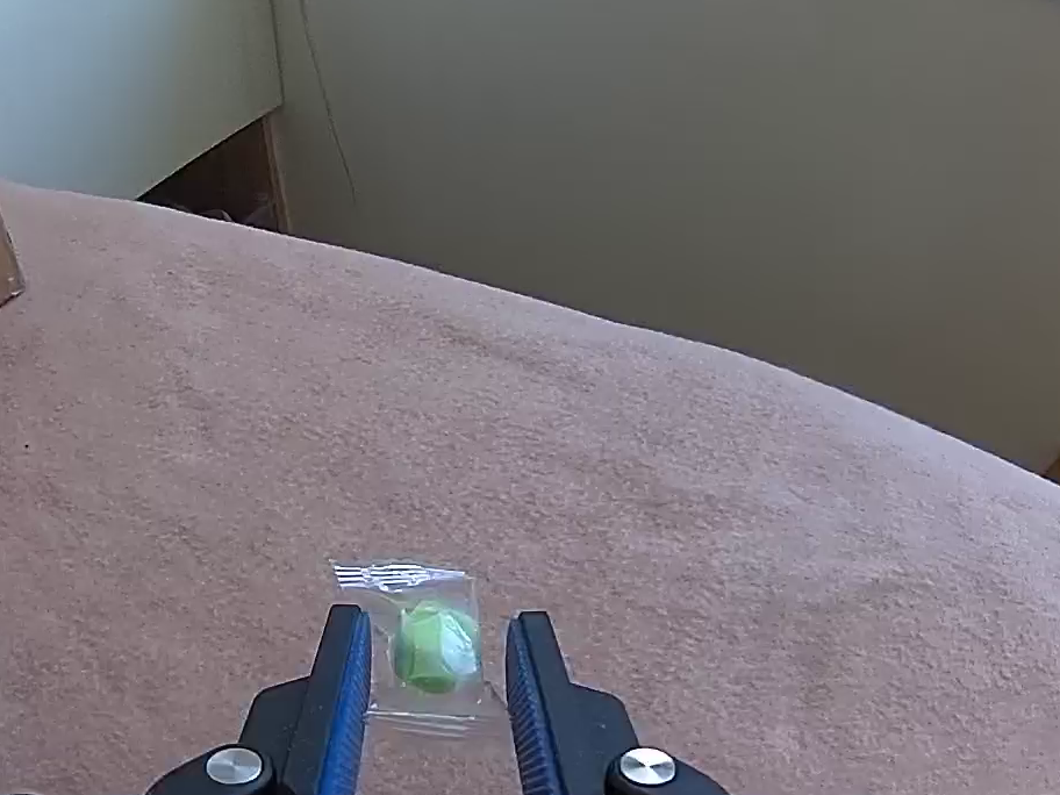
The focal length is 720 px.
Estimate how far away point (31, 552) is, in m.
0.201
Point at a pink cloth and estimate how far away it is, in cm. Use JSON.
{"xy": [822, 599], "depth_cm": 17.9}
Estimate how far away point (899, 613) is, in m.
0.173
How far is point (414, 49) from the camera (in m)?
0.616
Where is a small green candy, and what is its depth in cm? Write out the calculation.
Pixel: (435, 640)
Edge pixels: (392, 647), (475, 647)
Size in pixels = 475 - 392 = 83 px
Real size ≈ 1.4 cm
Depth = focal length · real size / size in pixels = 720 · 1.4 / 83 = 12.1 cm
